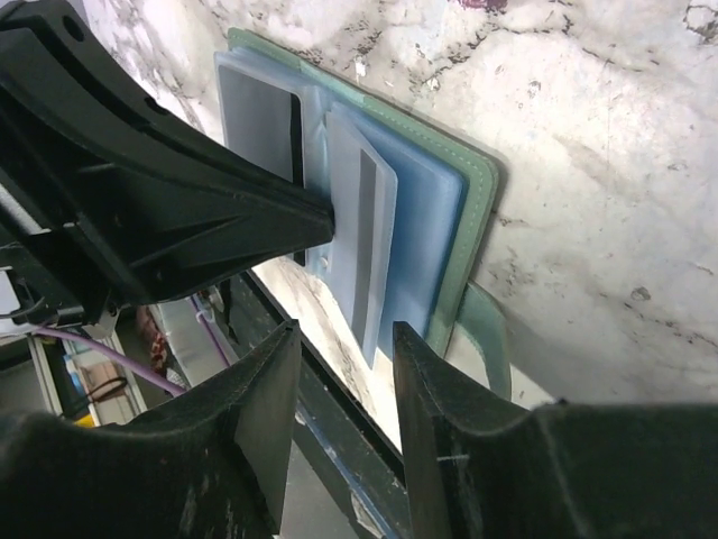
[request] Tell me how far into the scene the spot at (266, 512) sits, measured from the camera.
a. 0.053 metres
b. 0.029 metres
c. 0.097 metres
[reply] c
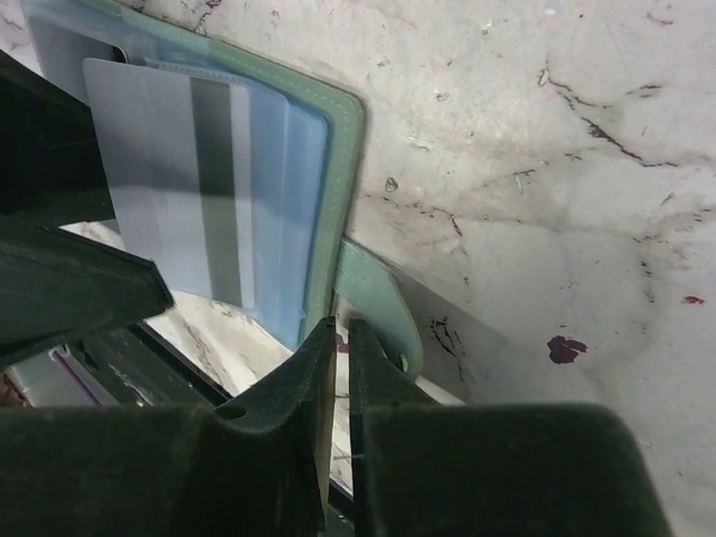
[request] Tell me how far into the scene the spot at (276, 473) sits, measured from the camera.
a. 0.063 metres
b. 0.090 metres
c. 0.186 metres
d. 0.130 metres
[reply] a
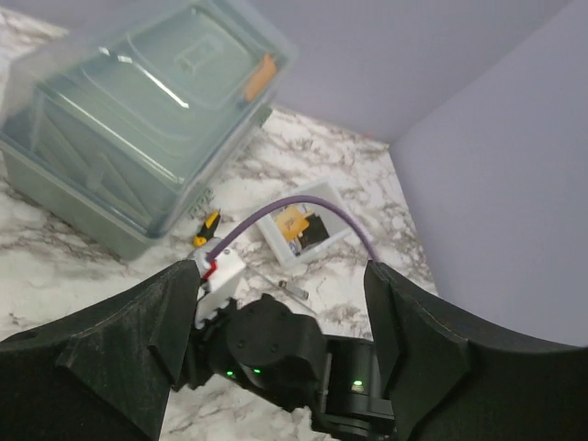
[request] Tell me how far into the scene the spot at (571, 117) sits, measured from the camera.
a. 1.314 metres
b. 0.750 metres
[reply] b
